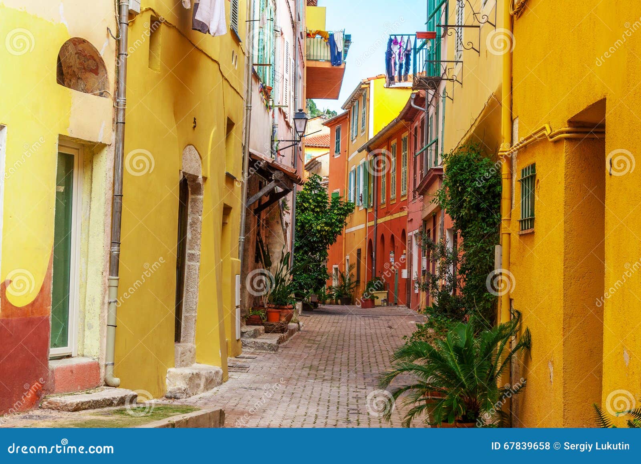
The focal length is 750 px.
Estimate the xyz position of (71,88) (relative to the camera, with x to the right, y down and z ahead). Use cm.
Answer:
(-218, -125, 654)

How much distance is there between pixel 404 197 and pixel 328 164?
16.6m

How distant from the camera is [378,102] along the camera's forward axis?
34406 millimetres

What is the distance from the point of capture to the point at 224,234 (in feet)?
38.4

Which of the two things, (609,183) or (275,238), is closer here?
(609,183)

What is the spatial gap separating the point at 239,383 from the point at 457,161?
427 cm

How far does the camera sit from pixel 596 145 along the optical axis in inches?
234

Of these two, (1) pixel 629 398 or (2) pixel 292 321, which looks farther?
(2) pixel 292 321

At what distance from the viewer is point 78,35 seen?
20.5 feet

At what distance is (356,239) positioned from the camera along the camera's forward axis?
37.8 metres

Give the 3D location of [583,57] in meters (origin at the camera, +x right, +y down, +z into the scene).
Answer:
(1.95, -1.28, 5.51)

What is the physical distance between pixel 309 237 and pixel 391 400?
53.1 ft

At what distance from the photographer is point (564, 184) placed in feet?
19.5

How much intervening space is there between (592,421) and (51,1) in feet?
17.5

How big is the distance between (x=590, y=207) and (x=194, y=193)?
17.6ft

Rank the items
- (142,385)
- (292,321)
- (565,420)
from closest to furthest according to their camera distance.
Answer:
(565,420)
(142,385)
(292,321)

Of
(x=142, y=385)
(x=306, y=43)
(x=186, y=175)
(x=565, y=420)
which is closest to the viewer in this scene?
(x=565, y=420)

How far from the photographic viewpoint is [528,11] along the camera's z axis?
7.31 meters

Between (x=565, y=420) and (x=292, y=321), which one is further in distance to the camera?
(x=292, y=321)

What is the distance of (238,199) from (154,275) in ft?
15.5

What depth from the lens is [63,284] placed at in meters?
6.55

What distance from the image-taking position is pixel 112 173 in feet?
22.4

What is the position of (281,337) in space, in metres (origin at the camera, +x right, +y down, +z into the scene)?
(-0.74, 2.01, 14.32)
